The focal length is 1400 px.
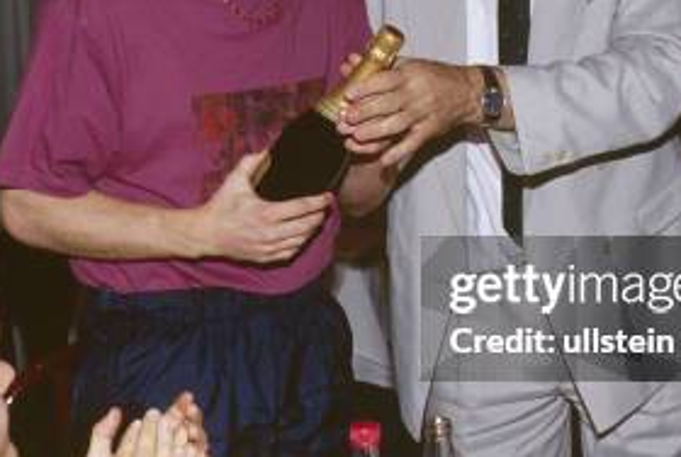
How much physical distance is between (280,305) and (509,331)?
0.47 m

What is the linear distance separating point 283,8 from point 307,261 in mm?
383

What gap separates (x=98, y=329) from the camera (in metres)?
2.05

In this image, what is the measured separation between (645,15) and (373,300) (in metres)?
1.81

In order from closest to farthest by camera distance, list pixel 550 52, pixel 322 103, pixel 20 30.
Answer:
1. pixel 322 103
2. pixel 550 52
3. pixel 20 30

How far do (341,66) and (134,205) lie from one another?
360 millimetres

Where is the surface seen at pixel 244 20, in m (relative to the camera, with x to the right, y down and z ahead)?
(-0.14, -0.31, 2.04)

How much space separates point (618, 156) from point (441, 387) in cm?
49

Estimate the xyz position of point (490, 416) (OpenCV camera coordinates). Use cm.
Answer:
(25, 32, 240)

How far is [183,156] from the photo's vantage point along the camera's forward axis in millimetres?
2016

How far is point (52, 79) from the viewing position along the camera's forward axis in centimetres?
195

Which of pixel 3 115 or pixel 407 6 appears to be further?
pixel 3 115

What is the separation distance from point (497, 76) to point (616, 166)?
31 centimetres

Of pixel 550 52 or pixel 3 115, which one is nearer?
pixel 550 52

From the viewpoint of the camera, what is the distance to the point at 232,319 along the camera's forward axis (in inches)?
80.1

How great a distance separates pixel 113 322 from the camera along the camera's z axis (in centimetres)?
204

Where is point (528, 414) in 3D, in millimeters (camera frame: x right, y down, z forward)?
(320, 315, 2415)

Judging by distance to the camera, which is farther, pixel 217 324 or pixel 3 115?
pixel 3 115

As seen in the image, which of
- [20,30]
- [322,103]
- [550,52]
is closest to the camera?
[322,103]

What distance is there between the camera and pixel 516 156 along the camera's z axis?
2167mm

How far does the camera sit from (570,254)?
2306mm

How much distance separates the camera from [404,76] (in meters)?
1.92

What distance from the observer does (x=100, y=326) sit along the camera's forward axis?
2049 mm
